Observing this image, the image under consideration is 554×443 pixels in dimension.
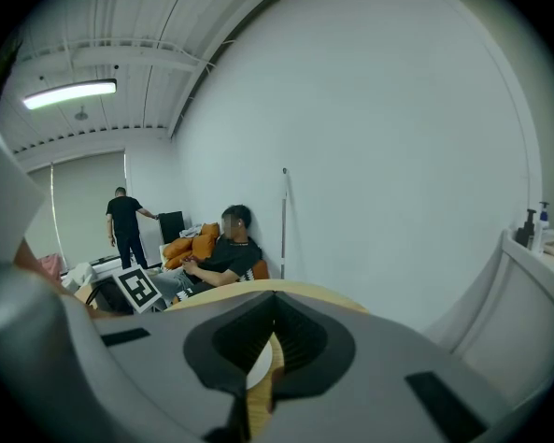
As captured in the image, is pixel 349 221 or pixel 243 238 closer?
pixel 349 221

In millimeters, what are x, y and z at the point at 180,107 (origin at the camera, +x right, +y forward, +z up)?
(-1463, 1571, 1728)

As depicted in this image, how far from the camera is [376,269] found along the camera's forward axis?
1.728 ft

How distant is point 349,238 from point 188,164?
2.308m

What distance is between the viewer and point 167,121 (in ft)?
6.535

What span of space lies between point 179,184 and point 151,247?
1292 mm

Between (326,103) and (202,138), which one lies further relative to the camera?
(202,138)

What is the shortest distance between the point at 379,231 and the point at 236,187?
996 millimetres

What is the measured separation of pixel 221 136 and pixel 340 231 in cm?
122.6

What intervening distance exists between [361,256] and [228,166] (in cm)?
114.6

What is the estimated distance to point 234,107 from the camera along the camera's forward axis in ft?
3.069

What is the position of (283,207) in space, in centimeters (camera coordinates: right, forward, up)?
(3.5, 75.2, 7.3)

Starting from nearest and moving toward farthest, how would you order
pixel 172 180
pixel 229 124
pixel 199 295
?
pixel 199 295, pixel 229 124, pixel 172 180

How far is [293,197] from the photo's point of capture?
75.2 cm

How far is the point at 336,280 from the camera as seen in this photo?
2.194 ft

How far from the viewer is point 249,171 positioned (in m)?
0.950

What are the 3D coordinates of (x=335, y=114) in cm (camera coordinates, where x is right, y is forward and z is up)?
(25.5, 50.7, 46.9)

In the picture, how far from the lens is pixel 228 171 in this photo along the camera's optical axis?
3.722 ft

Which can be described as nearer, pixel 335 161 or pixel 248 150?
pixel 335 161

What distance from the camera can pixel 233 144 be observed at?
1.023 metres

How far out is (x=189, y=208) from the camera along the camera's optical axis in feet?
7.190

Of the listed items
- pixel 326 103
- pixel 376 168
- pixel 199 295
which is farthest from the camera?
pixel 326 103

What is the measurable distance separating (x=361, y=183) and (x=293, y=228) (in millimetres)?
419
